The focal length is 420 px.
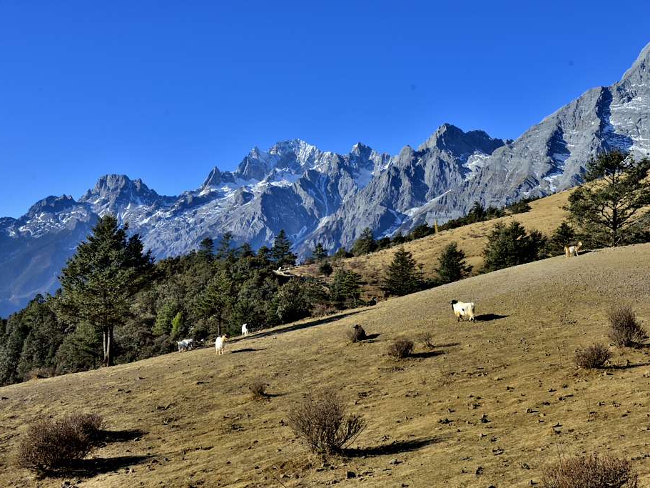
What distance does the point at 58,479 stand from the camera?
10.8m

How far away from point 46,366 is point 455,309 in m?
62.0

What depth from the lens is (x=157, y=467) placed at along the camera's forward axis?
10.7 metres

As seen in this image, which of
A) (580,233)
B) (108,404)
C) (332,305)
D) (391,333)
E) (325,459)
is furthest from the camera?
(332,305)

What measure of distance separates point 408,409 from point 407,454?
120 inches

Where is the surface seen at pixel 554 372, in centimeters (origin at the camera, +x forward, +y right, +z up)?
(1257, 700, -393)

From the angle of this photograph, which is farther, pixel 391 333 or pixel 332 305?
pixel 332 305

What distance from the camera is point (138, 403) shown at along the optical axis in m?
17.2

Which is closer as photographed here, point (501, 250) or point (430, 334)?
point (430, 334)

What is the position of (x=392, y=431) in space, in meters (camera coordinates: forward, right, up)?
(10.56, 1.71, -4.78)

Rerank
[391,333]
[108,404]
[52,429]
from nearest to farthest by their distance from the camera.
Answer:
[52,429] < [108,404] < [391,333]

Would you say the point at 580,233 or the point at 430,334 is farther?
the point at 580,233

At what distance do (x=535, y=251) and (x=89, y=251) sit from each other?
50379 millimetres

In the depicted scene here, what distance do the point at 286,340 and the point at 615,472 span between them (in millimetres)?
22221

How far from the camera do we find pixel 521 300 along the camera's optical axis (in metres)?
23.5

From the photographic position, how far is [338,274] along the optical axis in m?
55.5

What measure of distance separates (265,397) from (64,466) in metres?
6.24

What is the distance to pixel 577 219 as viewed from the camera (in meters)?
41.0

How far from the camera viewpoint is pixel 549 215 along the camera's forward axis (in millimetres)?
78456

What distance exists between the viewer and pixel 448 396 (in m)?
12.4

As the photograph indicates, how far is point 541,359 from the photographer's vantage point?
550 inches

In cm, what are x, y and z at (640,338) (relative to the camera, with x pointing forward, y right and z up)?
(1383, 1065, -319)

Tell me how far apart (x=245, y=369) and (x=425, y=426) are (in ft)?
38.1
